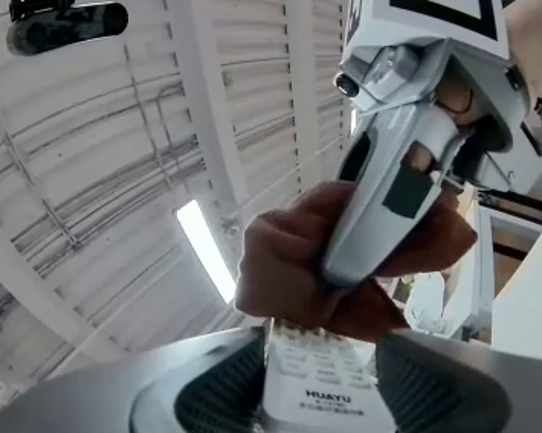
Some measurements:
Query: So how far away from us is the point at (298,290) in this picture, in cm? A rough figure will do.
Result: About 12 cm.
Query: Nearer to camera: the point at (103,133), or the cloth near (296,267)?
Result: The cloth near (296,267).
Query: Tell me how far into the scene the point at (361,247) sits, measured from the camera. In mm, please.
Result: About 106 mm.
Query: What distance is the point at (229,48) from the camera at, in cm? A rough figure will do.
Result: About 207 cm.
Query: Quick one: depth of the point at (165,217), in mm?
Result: About 2139 mm.
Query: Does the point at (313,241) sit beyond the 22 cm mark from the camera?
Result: No.
